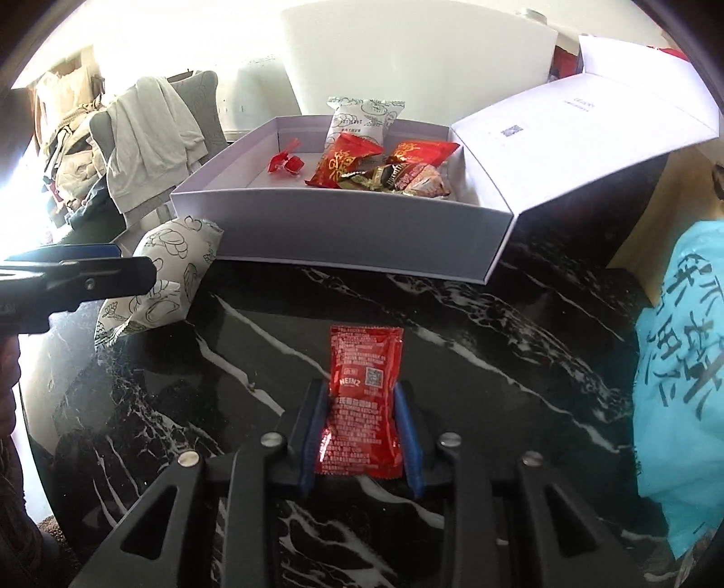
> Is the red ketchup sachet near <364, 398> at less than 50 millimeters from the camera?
no
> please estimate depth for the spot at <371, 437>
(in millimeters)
110 millimeters
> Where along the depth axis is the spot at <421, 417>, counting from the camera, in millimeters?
91 millimeters
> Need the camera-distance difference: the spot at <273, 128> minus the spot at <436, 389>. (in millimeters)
145 millimeters
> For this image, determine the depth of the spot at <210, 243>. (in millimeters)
156 millimeters
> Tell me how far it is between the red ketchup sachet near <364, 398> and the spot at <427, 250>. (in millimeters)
98 millimeters
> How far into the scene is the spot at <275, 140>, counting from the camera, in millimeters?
295 millimeters
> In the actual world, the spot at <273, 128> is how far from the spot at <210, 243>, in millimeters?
222 millimeters
